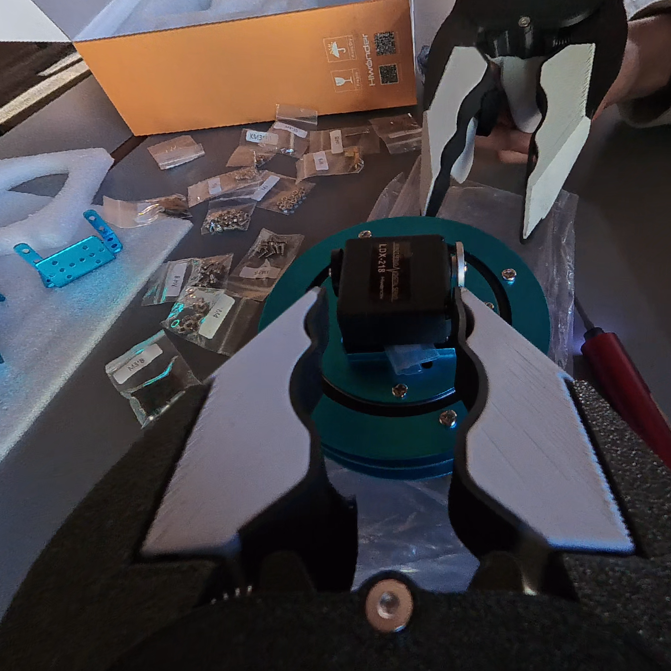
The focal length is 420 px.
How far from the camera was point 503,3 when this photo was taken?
21.3cm

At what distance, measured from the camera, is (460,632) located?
0.048 metres

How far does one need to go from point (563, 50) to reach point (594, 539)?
0.774 ft

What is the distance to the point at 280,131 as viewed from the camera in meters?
0.402

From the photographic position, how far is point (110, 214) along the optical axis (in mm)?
365

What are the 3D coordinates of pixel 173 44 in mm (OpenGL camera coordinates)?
(-130, 245, -381)

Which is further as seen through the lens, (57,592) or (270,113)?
(270,113)

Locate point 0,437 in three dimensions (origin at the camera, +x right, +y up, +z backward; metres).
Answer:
(-0.186, -0.058, -0.276)

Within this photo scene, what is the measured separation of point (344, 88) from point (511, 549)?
1.357 feet

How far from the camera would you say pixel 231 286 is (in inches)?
12.20

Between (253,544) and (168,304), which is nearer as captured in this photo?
(253,544)

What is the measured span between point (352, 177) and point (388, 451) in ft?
0.886

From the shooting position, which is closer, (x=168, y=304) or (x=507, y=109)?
(x=507, y=109)

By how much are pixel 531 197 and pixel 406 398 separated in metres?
0.120

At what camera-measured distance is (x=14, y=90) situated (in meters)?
2.639

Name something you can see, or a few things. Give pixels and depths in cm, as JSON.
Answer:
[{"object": "dozen small screw bags", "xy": [218, 263], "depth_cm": 32.4}]

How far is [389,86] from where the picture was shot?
1.243 ft

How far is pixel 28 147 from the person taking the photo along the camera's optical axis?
1.617ft
